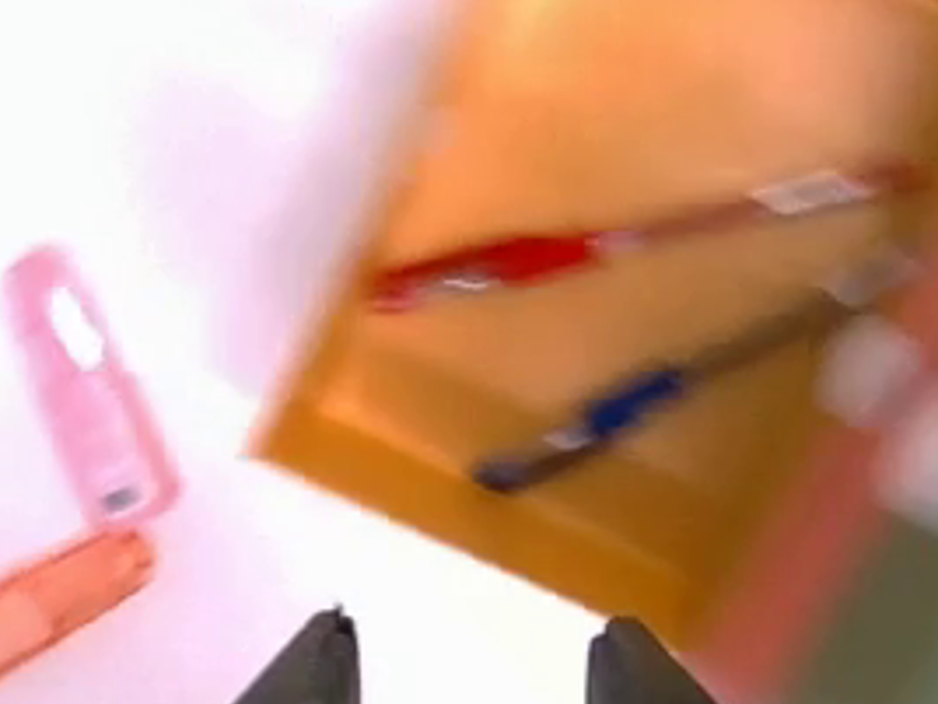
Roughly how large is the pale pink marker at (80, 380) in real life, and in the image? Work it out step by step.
Actual size: about 8.6 cm
Opposite edges: (28, 257), (142, 524)
Size in pixels = sqrt((142 - 28)^2 + (524 - 257)^2) = 290 px
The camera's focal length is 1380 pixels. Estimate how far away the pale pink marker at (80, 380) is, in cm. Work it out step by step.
Distance from the camera = focal length * actual size / size in pixels = 1380 * 8.6 / 290 = 40.9 cm
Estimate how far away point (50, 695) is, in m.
0.438
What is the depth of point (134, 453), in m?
0.408
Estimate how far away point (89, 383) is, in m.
0.406
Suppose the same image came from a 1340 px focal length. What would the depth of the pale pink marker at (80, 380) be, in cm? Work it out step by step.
Distance from the camera = focal length * actual size / size in pixels = 1340 * 8.6 / 290 = 39.7 cm
